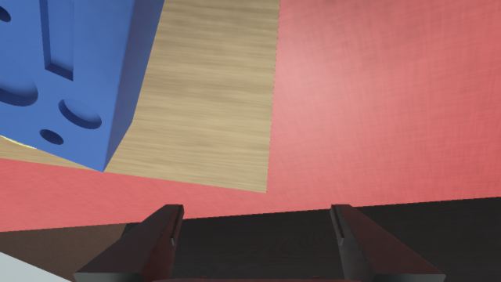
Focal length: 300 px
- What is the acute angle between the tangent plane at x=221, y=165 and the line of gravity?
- 90°
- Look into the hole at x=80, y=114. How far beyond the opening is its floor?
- 0.2 inches
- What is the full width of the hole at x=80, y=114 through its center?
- 0.9 inches
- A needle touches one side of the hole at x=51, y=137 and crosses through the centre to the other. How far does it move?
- 0.5 inches
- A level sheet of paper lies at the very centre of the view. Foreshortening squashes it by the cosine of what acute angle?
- 50°
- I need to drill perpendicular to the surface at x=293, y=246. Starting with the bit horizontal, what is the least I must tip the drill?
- 0°
